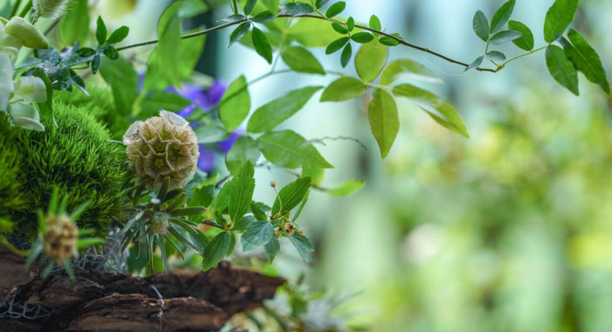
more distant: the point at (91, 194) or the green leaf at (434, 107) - The green leaf at (434, 107)
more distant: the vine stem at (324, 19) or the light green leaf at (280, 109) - The light green leaf
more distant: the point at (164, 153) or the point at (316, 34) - The point at (316, 34)
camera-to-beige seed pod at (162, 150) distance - 473 mm
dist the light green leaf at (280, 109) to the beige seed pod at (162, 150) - 120 mm
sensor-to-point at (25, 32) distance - 455 mm
